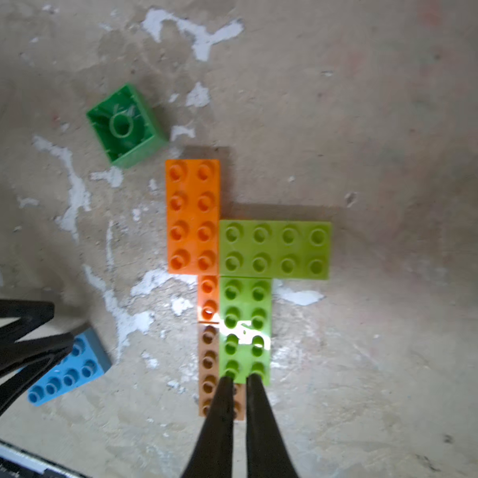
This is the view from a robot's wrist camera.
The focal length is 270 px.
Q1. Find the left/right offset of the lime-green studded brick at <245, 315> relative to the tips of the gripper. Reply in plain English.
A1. 0.4 cm right to line up with the lime-green studded brick at <245, 315>.

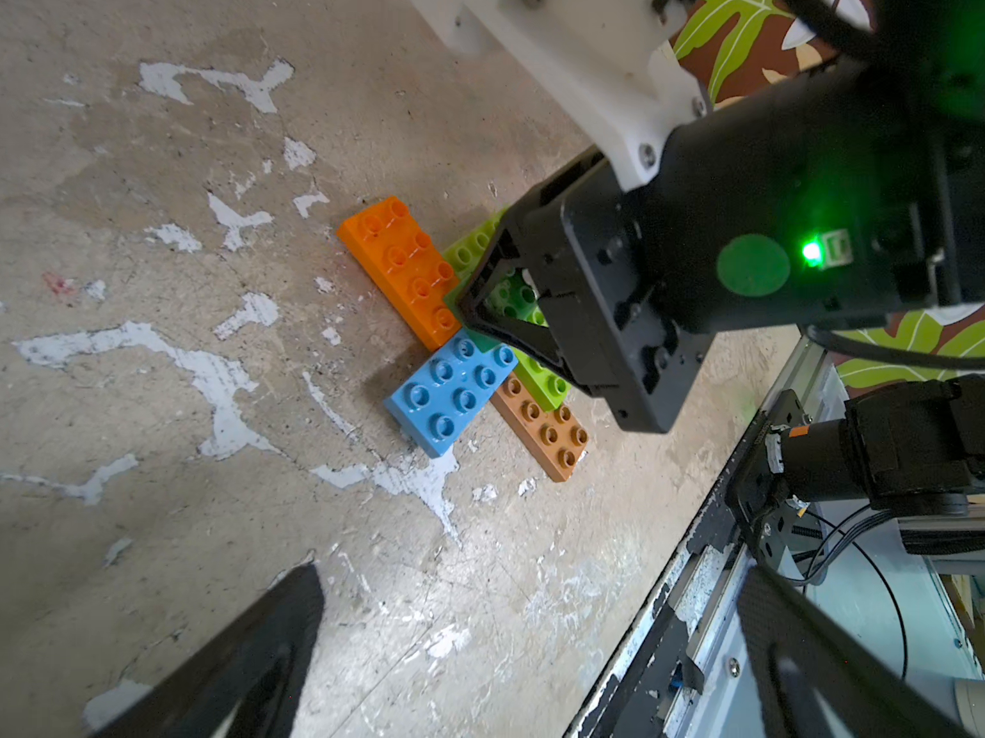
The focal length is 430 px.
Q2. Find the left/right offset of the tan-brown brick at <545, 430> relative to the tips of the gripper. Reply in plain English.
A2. 0.5 cm right to line up with the tan-brown brick at <545, 430>.

